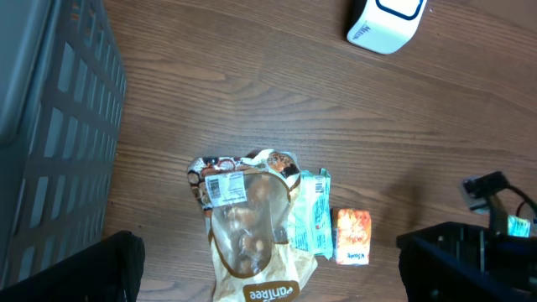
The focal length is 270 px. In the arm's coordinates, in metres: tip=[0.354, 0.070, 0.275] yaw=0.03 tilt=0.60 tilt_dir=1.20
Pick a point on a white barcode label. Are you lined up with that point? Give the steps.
White barcode label: pixel (224, 184)
Spot straight below the gripper: (215, 196)
Offset right in the image ≈ 0.009 m
Offset up in the image ≈ 0.015 m
Image right, in the arm's axes = (cos(yaw), sin(yaw)) = (cos(0.03), sin(0.03)) = (1.000, 0.030)
Image up, in the arm's axes = (-sin(yaw), cos(yaw)) = (-0.030, 1.000)
Move = offset right × image right + offset up × image up = 0.009 × (1.000, 0.030) + 0.015 × (-0.030, 1.000) = (0.009, 0.015) m
Target = tip + move = (0.354, 0.070) + (0.009, 0.015) = (0.363, 0.085) m
Length of the move = √(0.009² + 0.015²) = 0.017 m
Lined up (within 0.02 m)? 0.017 < 0.02, so yes
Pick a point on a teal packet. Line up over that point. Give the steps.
Teal packet: pixel (308, 221)
Spot straight below the gripper: (215, 196)
Offset right in the image ≈ 0.125 m
Offset up in the image ≈ -0.035 m
Image right, in the arm's axes = (cos(yaw), sin(yaw)) = (cos(0.03), sin(0.03)) = (1.000, 0.030)
Image up, in the arm's axes = (-sin(yaw), cos(yaw)) = (-0.030, 1.000)
Move = offset right × image right + offset up × image up = 0.125 × (1.000, 0.030) + (-0.035) × (-0.030, 1.000) = (0.126, -0.031) m
Target = tip + move = (0.354, 0.070) + (0.126, -0.031) = (0.480, 0.039) m
Length of the move = √(0.126² + (-0.031)²) = 0.130 m
Already lined up (within 0.02 m)? 0.130 ≥ 0.02, so no
